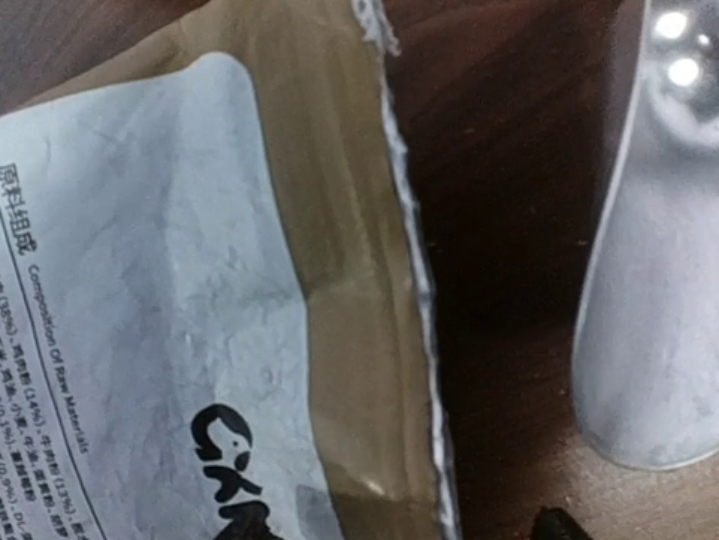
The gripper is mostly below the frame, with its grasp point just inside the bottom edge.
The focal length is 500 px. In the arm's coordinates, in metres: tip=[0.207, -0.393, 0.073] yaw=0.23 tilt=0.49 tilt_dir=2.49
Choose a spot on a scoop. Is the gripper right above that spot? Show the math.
Scoop: pixel (680, 379)
Going straight down, the gripper lands at: (402, 536)
Error right in the picture ≈ 0.051 m
Error up in the picture ≈ 0.035 m
Picture right, in the arm's axes = (cos(yaw), sin(yaw)) = (cos(0.23), sin(0.23)) = (0.974, 0.228)
Picture up, in the arm's axes = (-sin(yaw), cos(yaw)) = (-0.228, 0.974)
Move = error right × picture right + error up × picture up = 0.051 × (0.974, 0.228) + 0.035 × (-0.228, 0.974) = (0.042, 0.046) m
Target = tip + move = (0.207, -0.393) + (0.042, 0.046) = (0.249, -0.347) m
Length of the move = √(0.042² + 0.046²) = 0.062 m
Lined up (within 0.02 m)? 0.062 ≥ 0.02, so no
